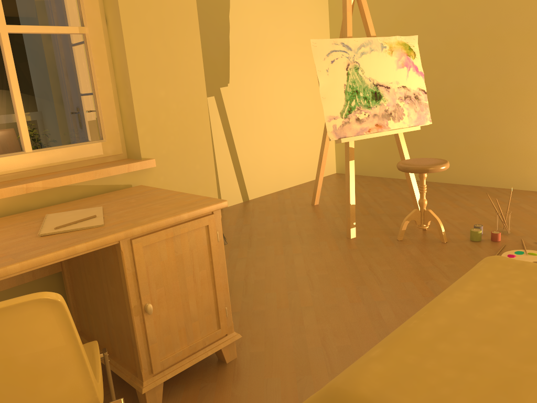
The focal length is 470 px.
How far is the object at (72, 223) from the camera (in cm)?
169.4
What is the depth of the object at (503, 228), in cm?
329.5
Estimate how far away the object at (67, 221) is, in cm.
175.7
